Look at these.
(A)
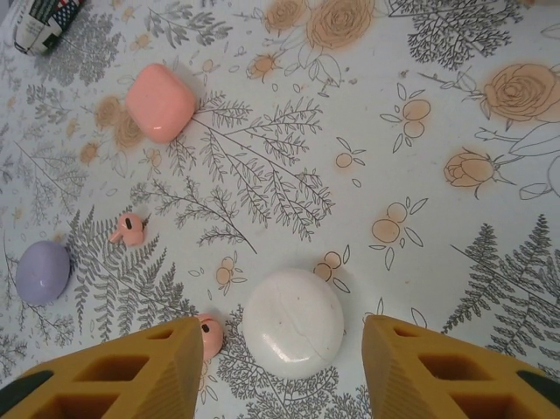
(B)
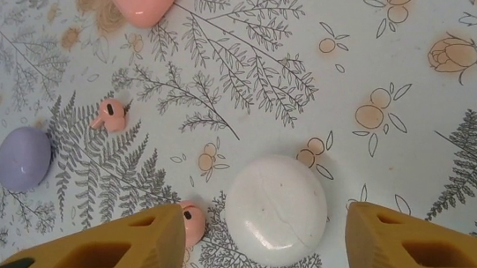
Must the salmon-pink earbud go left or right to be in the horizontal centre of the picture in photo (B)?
right
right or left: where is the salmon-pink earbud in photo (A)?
left
